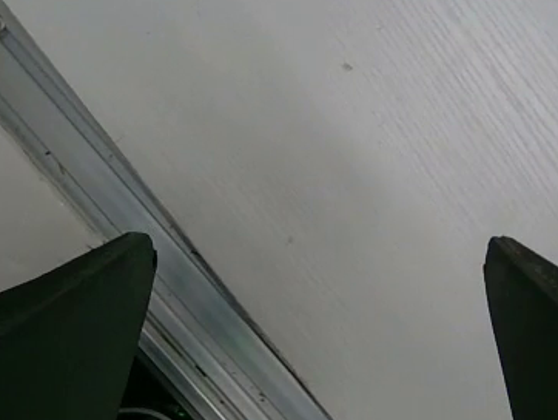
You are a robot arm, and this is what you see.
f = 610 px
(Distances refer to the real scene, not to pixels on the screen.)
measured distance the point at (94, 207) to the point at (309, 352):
15.2 centimeters.
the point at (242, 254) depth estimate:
35.8 centimeters.
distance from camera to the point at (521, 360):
11.7 centimeters.
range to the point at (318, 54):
34.2 centimeters.
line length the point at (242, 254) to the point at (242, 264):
0.6 centimeters.
